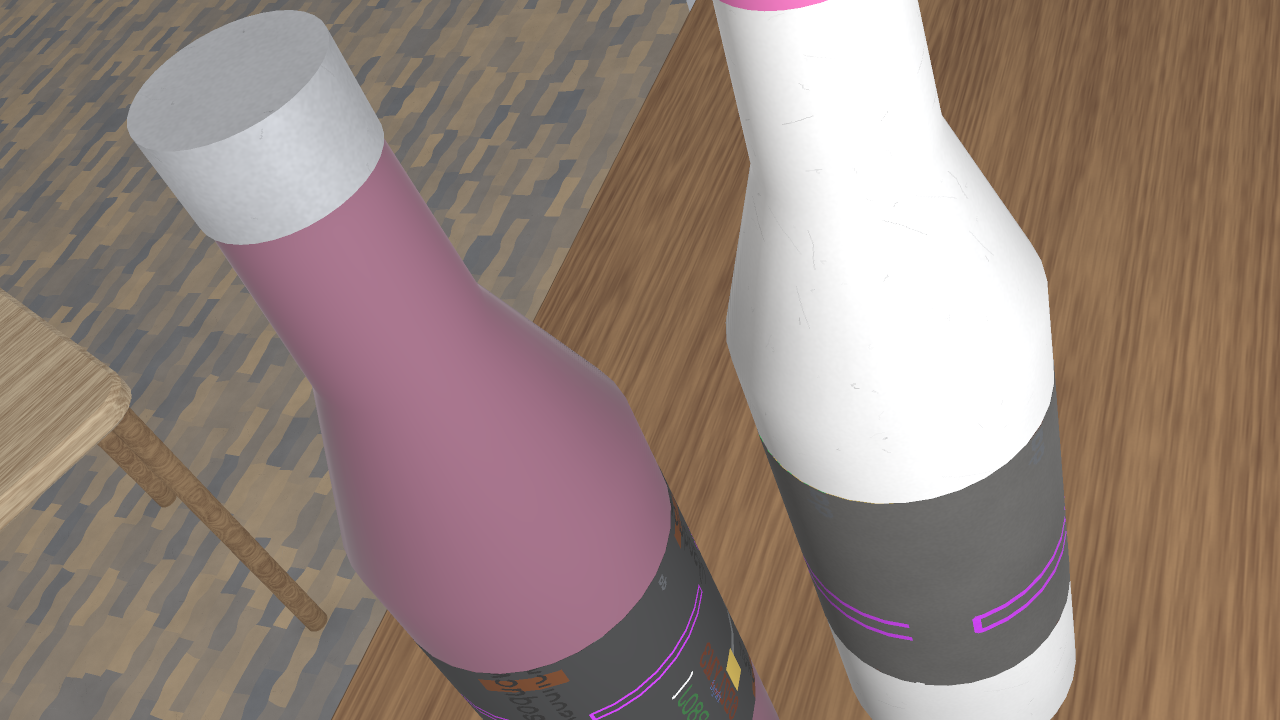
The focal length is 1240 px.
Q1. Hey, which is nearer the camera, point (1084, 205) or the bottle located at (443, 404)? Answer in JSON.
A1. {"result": "bottle located at (443, 404)"}

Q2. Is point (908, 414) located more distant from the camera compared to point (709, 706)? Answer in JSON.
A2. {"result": false}

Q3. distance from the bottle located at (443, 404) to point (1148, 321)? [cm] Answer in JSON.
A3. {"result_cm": 26.5}

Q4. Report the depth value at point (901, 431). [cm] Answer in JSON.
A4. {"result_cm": 21.4}

